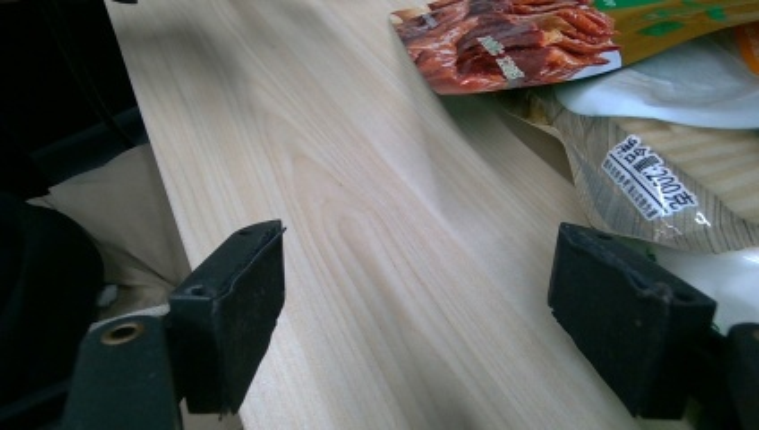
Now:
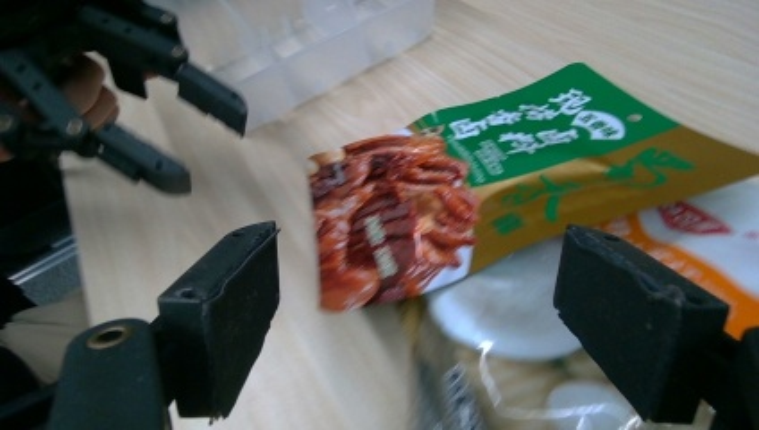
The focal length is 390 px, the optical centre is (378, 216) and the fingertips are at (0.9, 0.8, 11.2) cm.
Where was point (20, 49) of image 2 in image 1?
out of view
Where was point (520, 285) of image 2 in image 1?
[678, 86]
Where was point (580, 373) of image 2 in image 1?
out of view
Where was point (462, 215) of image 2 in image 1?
[595, 32]
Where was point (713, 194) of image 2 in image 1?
out of view
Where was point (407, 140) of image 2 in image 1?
out of view
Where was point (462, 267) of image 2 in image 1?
[612, 63]
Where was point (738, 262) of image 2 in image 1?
out of view
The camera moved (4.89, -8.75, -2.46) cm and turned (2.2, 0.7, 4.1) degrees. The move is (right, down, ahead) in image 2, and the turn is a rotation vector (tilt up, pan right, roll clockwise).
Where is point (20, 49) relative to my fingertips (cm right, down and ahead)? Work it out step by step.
Match in image 1: out of view, so can't triangulate
Depth by eye ≈ 17.3 cm
Right of the camera ≈ -16.0 cm
Down from the camera ≈ -7.5 cm
Offset = (right, down, depth) − fingertips = (-16.0, -7.5, 17.3) − (0.9, 0.8, 11.2) = (-16.9, -8.3, 6.1) cm
Between the fingers? no
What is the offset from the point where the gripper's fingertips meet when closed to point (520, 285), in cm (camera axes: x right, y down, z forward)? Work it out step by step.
Match in image 1: (678, 86)
Lens distortion: small
Without the rotation = (678, 86) rotated by (-2.2, -0.7, -4.1) degrees = (657, 83)
Shift in y = 83 − 285 = -202 px
Pixels from centre = 83 − 216 = -133 px
Depth = (focal length × move down − pixels from centre × move ahead) / shift = (390 × (-8.75) − (-133) × (-2.46)) / (-202) = (-3412.5 − 327.18) / (-202) = -3739.68 / (-202) = 18.5 cm
Right of the camera = (x − centre x) × depth / focal length = (520 − 378) × 18.5 / 390 = 6.7 cm
Down from the camera = (y − centre y) × depth / focal length = (285 − 216) × 18.5 / 390 = 3.3 cm
Offset = (right, down, depth) − fingertips = (6.7, 3.3, 18.5) − (0.9, 0.8, 11.2) = (5.8, 2.5, 7.3) cm
Between the fingers? no
